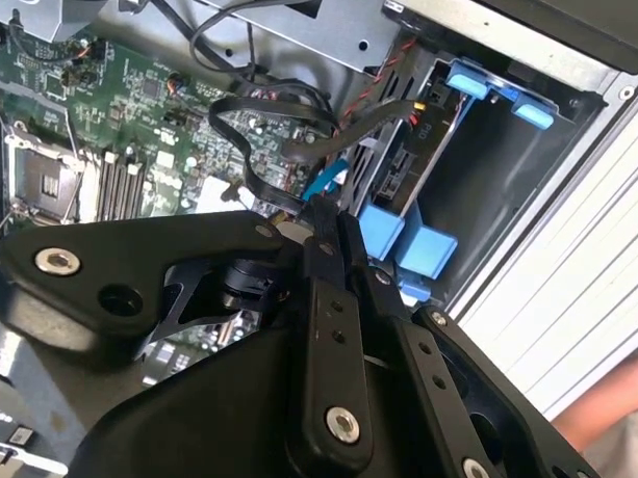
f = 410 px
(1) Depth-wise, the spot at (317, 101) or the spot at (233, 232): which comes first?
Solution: The spot at (233, 232)
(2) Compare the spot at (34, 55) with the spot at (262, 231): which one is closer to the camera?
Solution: The spot at (262, 231)
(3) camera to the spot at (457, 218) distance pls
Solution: 10.1 in
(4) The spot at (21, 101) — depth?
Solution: 13.3 in
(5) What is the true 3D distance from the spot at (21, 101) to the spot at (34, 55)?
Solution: 1.7 in
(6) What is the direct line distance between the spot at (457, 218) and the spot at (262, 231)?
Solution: 6.8 in
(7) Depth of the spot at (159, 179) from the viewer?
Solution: 14.2 in
